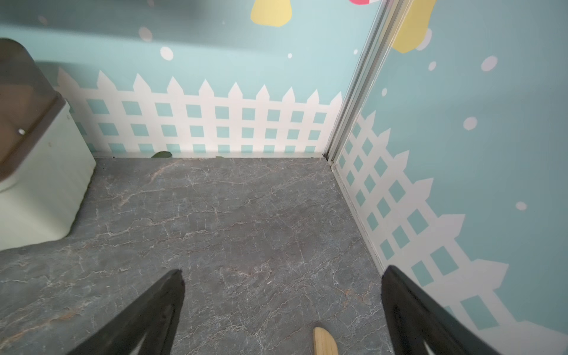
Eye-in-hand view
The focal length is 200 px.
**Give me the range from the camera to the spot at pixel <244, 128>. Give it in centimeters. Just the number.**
50.3

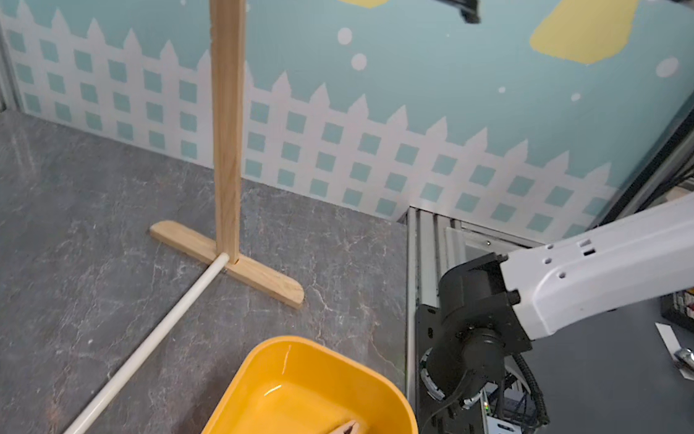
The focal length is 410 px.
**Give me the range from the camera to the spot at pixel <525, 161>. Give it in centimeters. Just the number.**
66.6

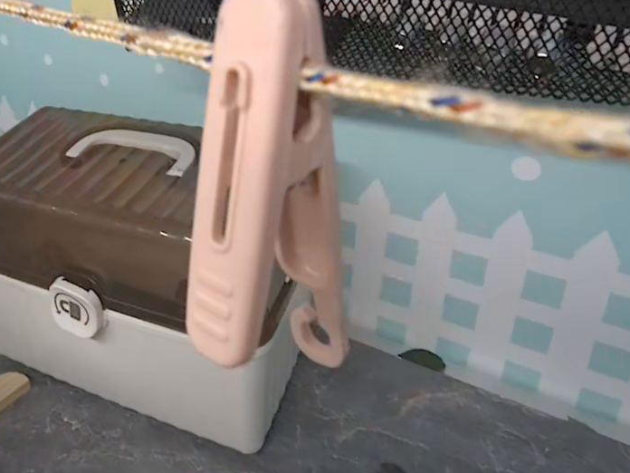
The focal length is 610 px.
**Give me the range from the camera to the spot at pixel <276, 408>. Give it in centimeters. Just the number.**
58.9

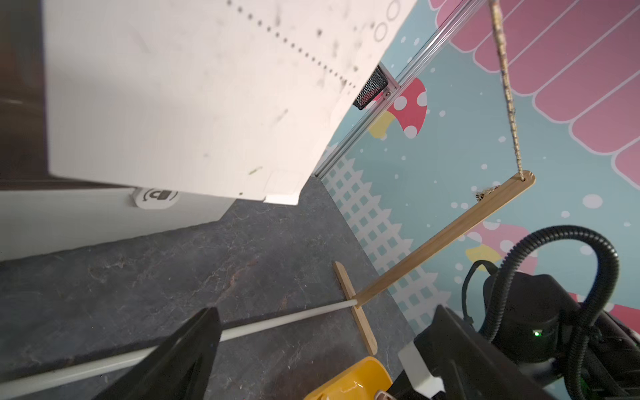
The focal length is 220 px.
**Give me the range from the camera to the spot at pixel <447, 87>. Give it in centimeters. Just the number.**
71.1

